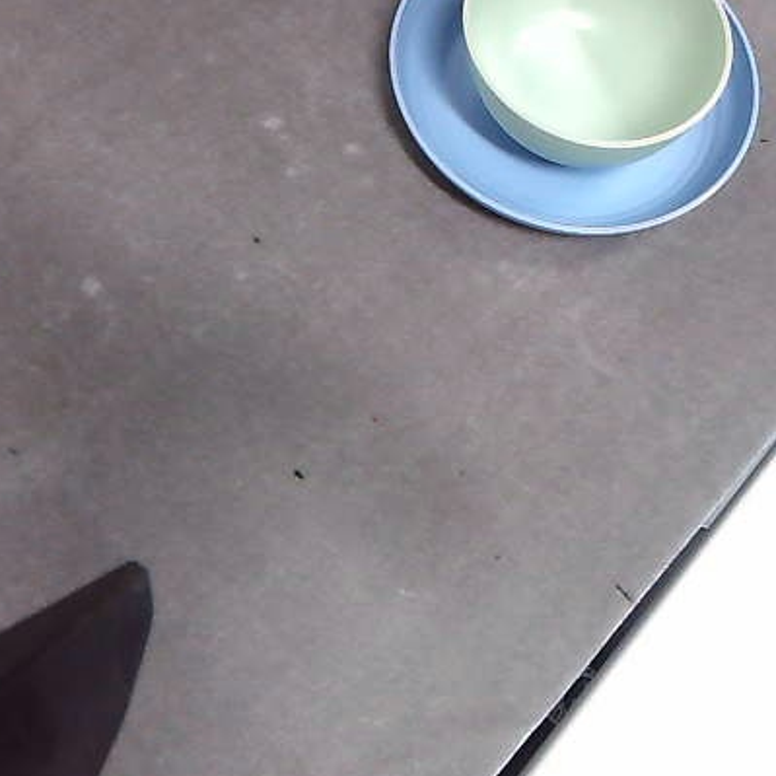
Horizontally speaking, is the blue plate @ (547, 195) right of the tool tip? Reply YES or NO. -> YES
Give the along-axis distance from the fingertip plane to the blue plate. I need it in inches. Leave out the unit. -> 14.3
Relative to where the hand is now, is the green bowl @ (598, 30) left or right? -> right
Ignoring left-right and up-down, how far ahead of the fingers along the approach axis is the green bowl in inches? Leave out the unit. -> 16.8
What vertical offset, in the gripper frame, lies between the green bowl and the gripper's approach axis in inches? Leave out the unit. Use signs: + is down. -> -3.0
